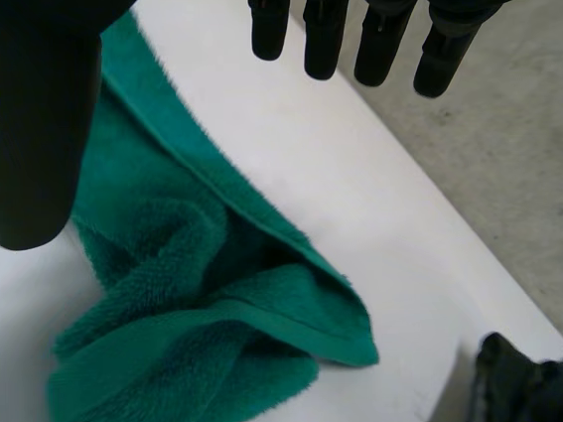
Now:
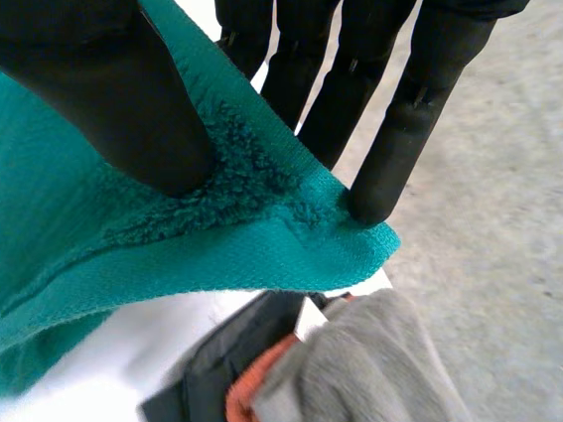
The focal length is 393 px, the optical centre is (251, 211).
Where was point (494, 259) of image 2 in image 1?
out of view
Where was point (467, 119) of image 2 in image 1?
out of view
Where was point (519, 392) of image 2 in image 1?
out of view
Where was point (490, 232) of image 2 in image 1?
out of view
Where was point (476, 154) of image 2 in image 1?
out of view
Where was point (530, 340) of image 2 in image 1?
out of view
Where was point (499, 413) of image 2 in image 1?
out of view
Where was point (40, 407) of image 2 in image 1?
out of view
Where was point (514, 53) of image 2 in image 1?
out of view
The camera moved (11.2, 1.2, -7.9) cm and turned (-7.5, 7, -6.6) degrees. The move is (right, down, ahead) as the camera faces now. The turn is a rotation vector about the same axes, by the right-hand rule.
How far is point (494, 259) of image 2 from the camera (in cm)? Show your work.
Same point in image 1: out of view, so can't triangulate
Depth by eye ≈ 59.3 cm
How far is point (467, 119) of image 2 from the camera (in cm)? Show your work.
Same point in image 1: out of view, so can't triangulate
Depth by eye ≈ 56.0 cm
